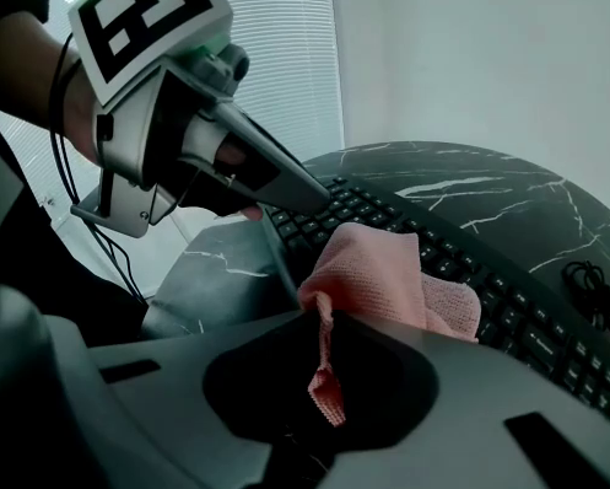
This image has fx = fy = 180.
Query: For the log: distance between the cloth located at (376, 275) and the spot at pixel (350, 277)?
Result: 0.6 inches.
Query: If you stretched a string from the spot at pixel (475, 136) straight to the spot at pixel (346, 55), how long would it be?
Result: 30.1 inches.
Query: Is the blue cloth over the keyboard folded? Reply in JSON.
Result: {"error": "The cloth is not blue", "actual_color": "pink"}
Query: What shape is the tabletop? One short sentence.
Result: The tabletop looks round.
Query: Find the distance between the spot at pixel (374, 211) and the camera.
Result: 6.9 inches.
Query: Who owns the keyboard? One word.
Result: Unknown
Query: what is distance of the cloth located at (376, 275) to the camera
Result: 4.3 inches.
